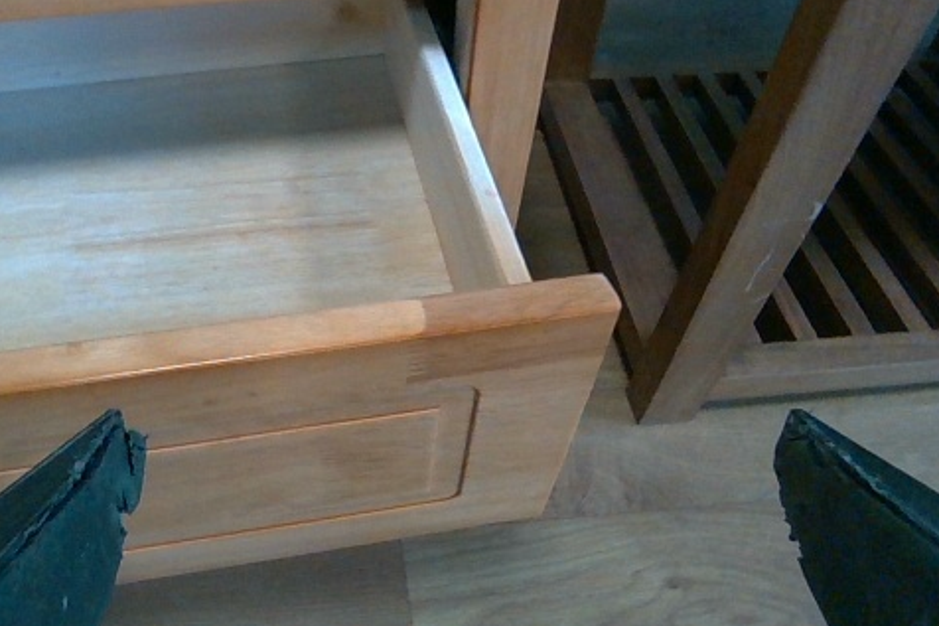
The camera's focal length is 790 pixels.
sideways offset of the drawer @ <219, 224> from fingertips: 8.6 cm left
remaining TCP advance to the drawer @ <219, 224>: 27.0 cm
